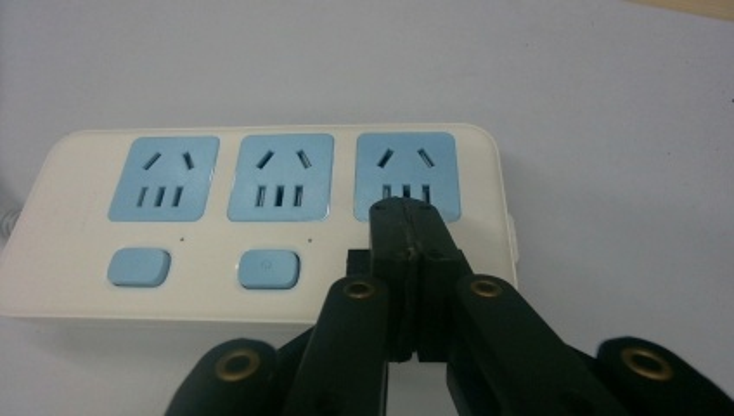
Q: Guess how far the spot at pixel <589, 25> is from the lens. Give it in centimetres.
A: 19.3 centimetres
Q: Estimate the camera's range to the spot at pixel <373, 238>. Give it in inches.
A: 3.2 inches
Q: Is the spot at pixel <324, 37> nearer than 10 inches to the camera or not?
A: yes
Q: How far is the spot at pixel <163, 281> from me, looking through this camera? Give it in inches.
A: 4.6 inches
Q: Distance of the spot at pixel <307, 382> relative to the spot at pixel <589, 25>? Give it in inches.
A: 8.7 inches
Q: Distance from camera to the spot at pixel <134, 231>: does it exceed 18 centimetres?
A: no
